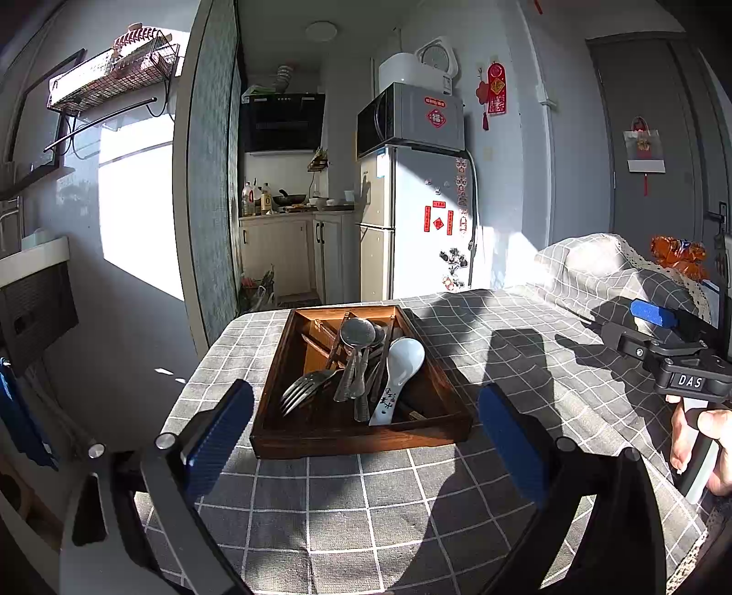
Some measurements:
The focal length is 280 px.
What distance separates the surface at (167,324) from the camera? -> About 0.61 m.
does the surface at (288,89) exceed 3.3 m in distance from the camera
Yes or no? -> No.
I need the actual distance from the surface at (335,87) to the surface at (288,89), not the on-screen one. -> About 0.49 m.
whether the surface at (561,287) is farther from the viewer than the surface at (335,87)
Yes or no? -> No.
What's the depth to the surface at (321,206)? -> About 2.08 m.
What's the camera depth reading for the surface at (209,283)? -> About 1.06 m.
